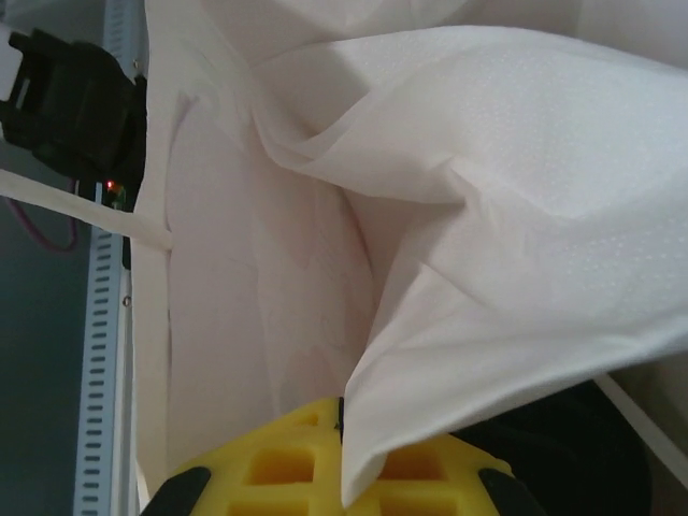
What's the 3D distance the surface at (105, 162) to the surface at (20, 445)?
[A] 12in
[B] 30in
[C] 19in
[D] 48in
A
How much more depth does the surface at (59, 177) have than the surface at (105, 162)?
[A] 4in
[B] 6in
B
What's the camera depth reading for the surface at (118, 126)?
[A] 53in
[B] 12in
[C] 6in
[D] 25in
B
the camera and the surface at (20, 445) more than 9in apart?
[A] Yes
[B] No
A
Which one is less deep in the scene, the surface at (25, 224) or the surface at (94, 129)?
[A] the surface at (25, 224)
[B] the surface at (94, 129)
B
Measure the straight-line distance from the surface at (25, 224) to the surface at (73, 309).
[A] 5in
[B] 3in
A
